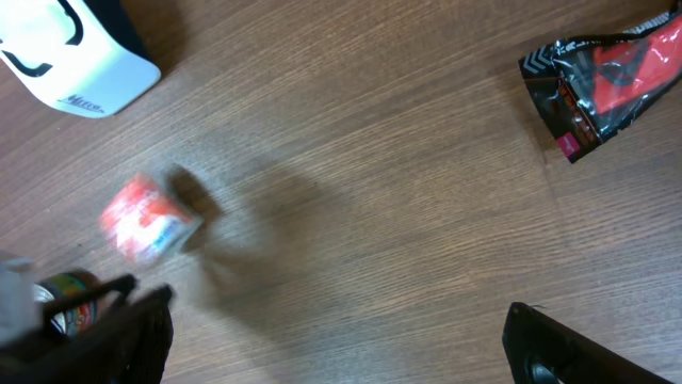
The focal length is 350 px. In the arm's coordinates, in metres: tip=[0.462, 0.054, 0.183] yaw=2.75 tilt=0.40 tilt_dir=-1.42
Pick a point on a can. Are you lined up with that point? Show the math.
Can: pixel (65, 284)
Spot straight below the gripper: (388, 213)
Offset right in the picture: about -0.323 m
Offset up in the picture: about -0.086 m
Picture right, in the arm's axes = (cos(yaw), sin(yaw)) = (cos(2.75), sin(2.75)) = (-0.924, 0.382)
Picture up, in the arm's axes = (-sin(yaw), cos(yaw)) = (-0.382, -0.924)
Move = offset right * picture right + offset up * picture up = -0.323 * (-0.924, 0.382) + (-0.086) * (-0.382, -0.924) = (0.331, -0.044) m
Goal = tip + move = (0.462, 0.054) + (0.331, -0.044) = (0.793, 0.010) m
Distance to move = sqrt(0.331^2 + (-0.044)^2) = 0.334 m
Lined up (within 0.02 m)? 0.334 >= 0.02, so no
